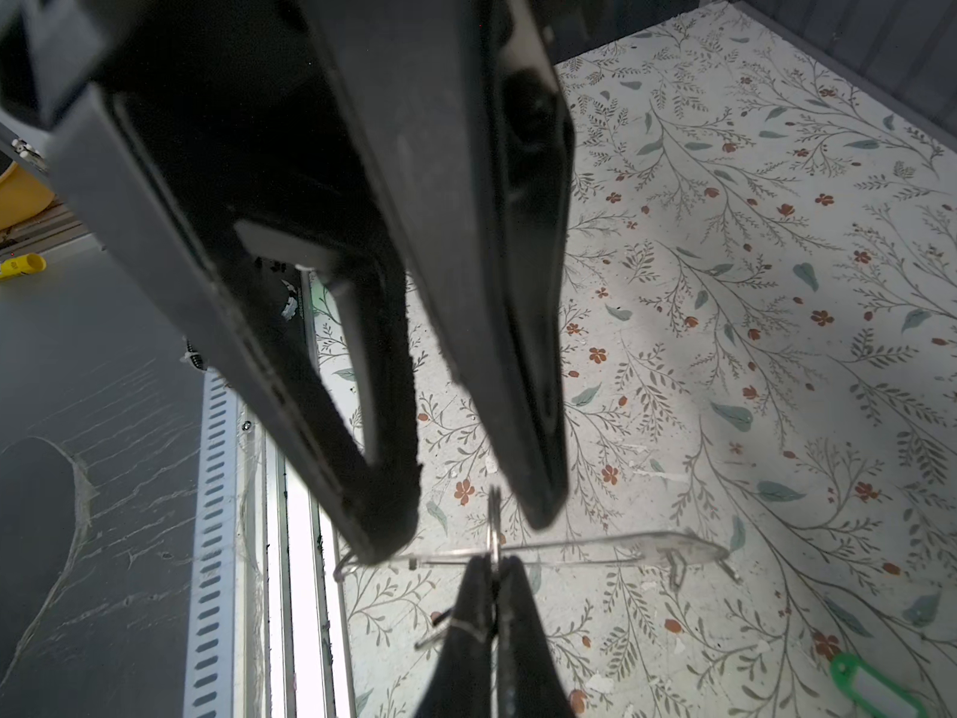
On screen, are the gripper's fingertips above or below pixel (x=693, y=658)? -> The gripper's fingertips appear above pixel (x=693, y=658) in the photo.
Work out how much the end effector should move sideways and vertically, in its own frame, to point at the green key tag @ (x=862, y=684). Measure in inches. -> Move the gripper 8.9 in to the right and 7.7 in down.
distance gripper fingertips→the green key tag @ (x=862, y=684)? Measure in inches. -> Around 12.1 in, I'd say.
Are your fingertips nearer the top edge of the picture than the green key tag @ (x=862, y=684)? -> Yes.
